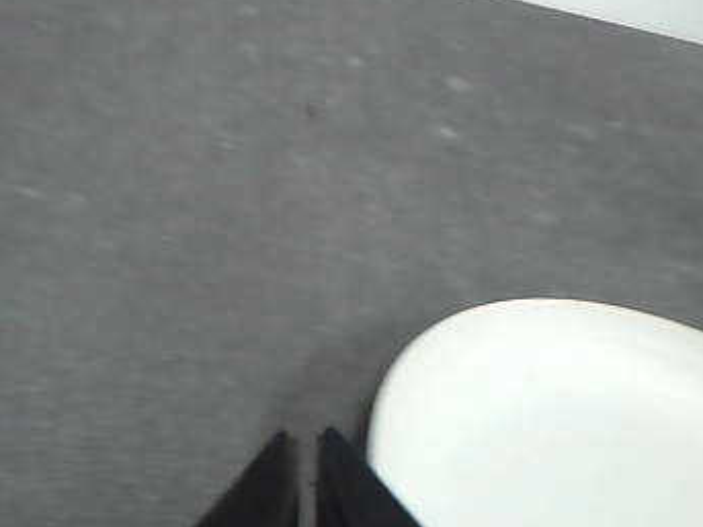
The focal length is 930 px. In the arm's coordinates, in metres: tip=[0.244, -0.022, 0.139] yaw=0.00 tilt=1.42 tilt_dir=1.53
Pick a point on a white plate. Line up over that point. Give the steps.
White plate: at (642, 521)
Going straight down, the gripper lands: below the picture
Error right in the picture ≈ 0.137 m
Error up in the picture ≈ 0.120 m
Picture right, in the arm's axes = (cos(yaw), sin(yaw)) = (cos(0.00), sin(0.00)) = (1.000, 0.000)
Picture up, in the arm's axes = (-sin(yaw), cos(yaw)) = (0.000, 1.000)
Move = error right × picture right + error up × picture up = 0.137 × (1.000, 0.000) + 0.120 × (0.000, 1.000) = (0.137, 0.120) m
Target = tip + move = (0.244, -0.022) + (0.137, 0.120) = (0.381, 0.098) m
Length of the move = √(0.137² + 0.120²) = 0.182 m
Lined up before the move (within 0.02 m)? 0.182 ≥ 0.02, so no
